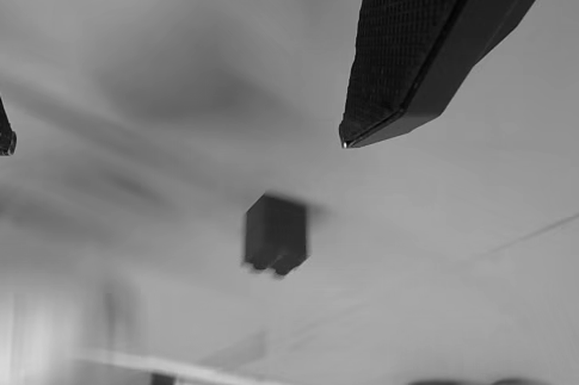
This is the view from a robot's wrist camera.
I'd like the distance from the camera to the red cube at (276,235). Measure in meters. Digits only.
0.271
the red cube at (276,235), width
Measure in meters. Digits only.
0.038
